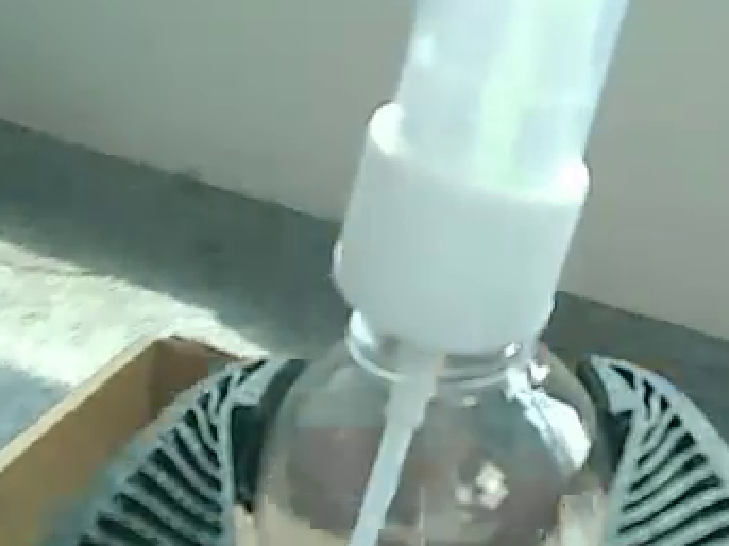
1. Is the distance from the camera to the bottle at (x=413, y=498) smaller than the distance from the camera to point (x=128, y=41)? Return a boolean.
True
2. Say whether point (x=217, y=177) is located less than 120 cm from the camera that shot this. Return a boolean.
True
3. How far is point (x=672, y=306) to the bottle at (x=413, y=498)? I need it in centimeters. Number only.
40.6
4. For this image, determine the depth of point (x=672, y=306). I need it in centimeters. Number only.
47.5
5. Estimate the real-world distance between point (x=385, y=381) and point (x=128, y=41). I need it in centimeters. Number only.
45.5
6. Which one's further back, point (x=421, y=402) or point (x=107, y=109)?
point (x=107, y=109)
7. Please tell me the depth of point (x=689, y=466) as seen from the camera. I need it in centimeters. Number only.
9.9
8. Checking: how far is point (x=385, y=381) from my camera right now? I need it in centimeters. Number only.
10.2
